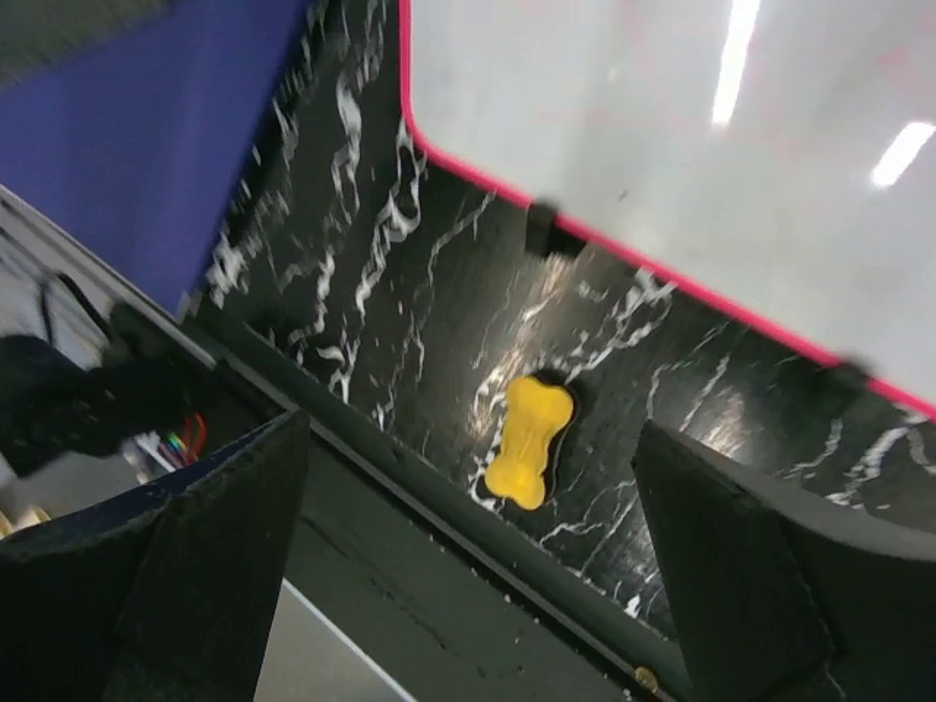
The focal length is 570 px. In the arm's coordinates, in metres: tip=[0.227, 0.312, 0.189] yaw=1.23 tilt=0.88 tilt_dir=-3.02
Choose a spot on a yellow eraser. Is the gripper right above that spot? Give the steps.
Yellow eraser: at (541, 408)
Where the gripper would land: (629, 360)
Error right in the image ≈ -0.042 m
Error up in the image ≈ -0.025 m
Image right, in the arm's axes = (cos(yaw), sin(yaw)) = (cos(1.23), sin(1.23)) = (0.334, 0.942)
Image up, in the arm's axes = (-sin(yaw), cos(yaw)) = (-0.942, 0.334)
Move = error right × image right + error up × image up = -0.042 × (0.334, 0.942) + (-0.025) × (-0.942, 0.334) = (0.010, -0.048) m
Target = tip + move = (0.227, 0.312) + (0.010, -0.048) = (0.237, 0.264) m
Length of the move = √(0.010² + (-0.048)²) = 0.049 m
Lined up (within 0.02 m)? 0.049 ≥ 0.02, so no
